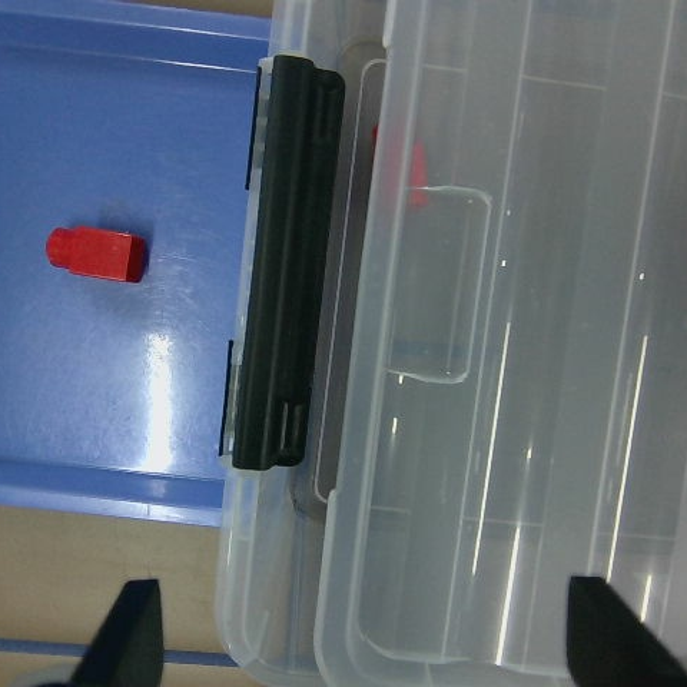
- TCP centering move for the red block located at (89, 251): left by 16.0 cm; up by 9.0 cm
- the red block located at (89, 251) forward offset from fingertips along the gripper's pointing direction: 27.9 cm
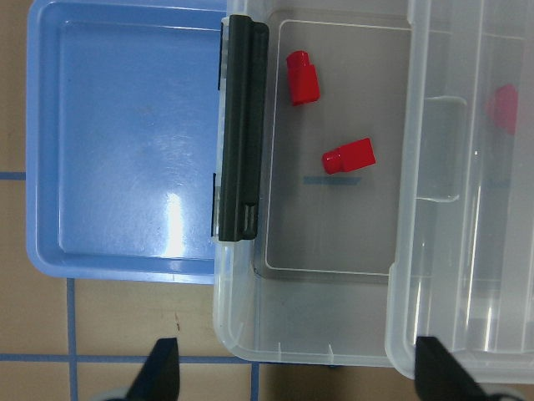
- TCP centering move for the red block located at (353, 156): right by 8.5 cm; up by 7.9 cm
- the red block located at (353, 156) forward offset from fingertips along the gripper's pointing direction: 29.8 cm
